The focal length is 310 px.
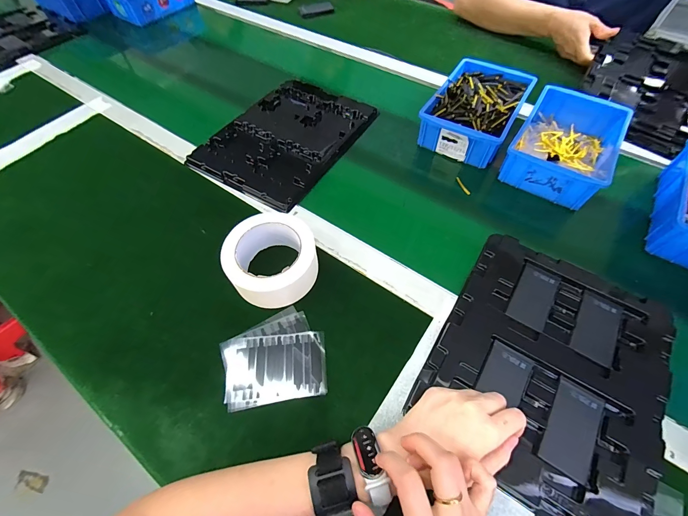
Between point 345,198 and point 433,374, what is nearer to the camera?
point 433,374

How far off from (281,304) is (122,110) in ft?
1.830

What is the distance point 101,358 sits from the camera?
14.52 inches

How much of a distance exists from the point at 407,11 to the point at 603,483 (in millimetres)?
1036

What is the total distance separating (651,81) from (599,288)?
49.1cm

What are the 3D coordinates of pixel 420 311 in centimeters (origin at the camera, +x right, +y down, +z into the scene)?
(9.6, 6.6, 38.6)

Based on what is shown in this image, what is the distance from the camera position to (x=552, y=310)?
0.378 metres

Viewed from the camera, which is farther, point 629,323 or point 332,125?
point 332,125

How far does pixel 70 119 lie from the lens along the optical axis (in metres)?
0.617

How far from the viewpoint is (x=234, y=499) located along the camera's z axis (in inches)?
9.80

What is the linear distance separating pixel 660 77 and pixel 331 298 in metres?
0.763

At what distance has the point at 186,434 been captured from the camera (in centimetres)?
32.3

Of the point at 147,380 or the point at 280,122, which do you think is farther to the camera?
the point at 280,122

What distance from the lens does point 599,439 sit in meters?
0.305

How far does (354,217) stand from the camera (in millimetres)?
554

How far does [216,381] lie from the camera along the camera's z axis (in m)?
0.351

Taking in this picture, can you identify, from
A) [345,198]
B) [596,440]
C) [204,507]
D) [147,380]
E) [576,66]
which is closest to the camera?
[204,507]

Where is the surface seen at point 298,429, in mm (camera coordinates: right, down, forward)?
(-46, 176, 318)

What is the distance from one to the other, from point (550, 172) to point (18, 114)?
1.100 meters

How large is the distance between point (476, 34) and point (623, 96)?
0.373 m

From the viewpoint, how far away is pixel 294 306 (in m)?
0.395

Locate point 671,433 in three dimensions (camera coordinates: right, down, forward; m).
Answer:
(0.331, 0.177, 0.312)

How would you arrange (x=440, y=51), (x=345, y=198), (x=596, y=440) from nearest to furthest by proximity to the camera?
(x=596, y=440) < (x=345, y=198) < (x=440, y=51)
